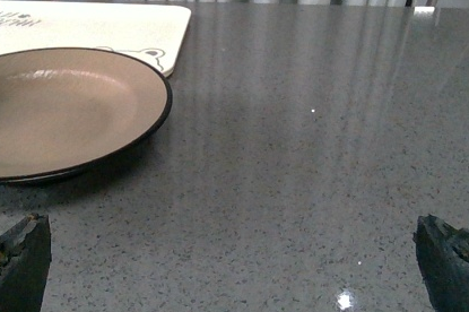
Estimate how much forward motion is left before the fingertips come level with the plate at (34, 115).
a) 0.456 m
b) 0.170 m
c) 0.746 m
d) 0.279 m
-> d
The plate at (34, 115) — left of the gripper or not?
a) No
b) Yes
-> b
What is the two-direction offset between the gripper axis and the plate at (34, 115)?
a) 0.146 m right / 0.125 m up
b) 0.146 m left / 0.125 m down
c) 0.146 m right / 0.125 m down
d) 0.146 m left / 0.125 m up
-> b
